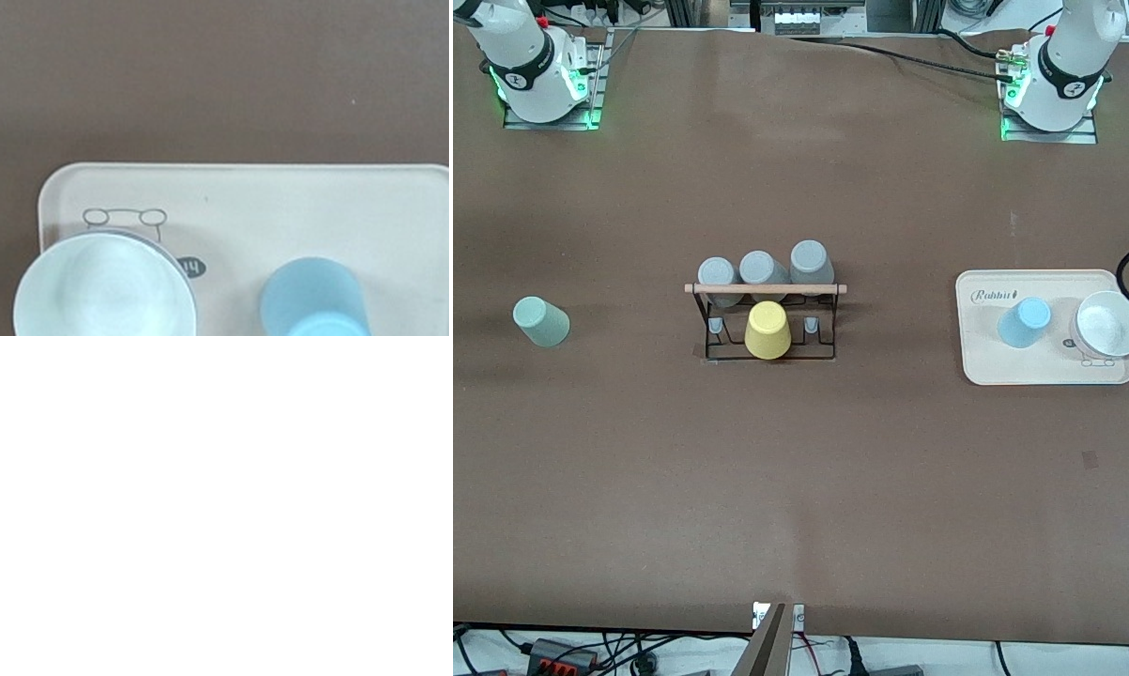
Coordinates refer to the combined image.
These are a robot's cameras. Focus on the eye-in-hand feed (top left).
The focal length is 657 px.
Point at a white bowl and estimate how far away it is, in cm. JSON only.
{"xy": [105, 319], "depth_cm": 46.5}
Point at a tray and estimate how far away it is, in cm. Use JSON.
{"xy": [431, 287], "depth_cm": 47.1}
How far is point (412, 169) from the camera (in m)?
0.454
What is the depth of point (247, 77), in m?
0.445
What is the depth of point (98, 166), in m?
0.458
